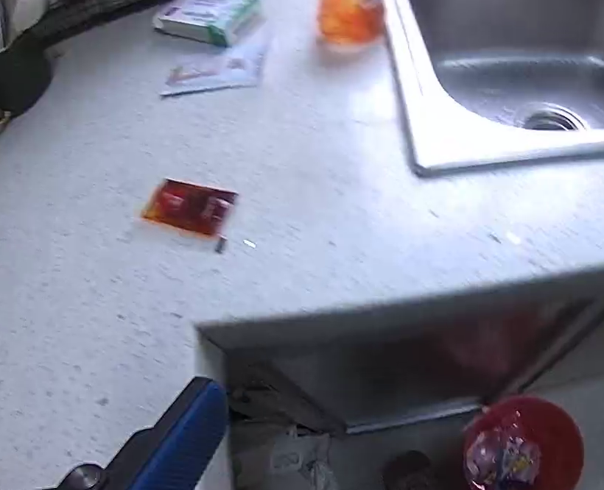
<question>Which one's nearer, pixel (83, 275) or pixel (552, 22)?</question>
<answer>Pixel (83, 275)</answer>
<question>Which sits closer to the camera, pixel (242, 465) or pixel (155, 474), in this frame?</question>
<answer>Pixel (155, 474)</answer>
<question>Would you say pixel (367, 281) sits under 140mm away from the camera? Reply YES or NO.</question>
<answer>NO</answer>
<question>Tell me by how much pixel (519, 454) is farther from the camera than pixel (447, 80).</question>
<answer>~153mm</answer>
